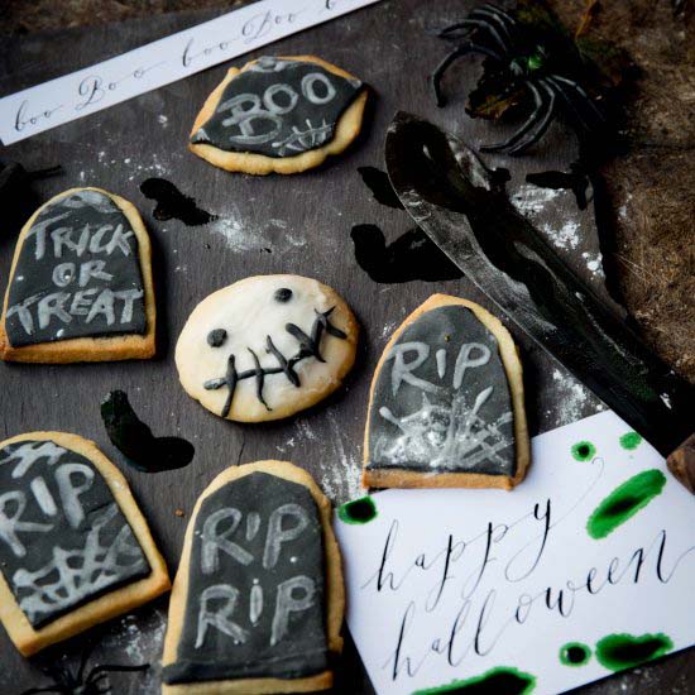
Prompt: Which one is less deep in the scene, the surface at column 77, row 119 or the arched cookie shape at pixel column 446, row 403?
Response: The arched cookie shape at pixel column 446, row 403.

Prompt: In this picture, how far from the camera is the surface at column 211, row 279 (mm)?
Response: 544 millimetres.

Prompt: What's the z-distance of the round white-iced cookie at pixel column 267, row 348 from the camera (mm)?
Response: 506 millimetres.

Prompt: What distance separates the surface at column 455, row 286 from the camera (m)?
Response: 0.534 metres.

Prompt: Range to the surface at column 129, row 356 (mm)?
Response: 524 millimetres.

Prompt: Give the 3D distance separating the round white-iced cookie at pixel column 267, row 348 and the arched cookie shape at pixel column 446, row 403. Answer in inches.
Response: 2.9 inches.

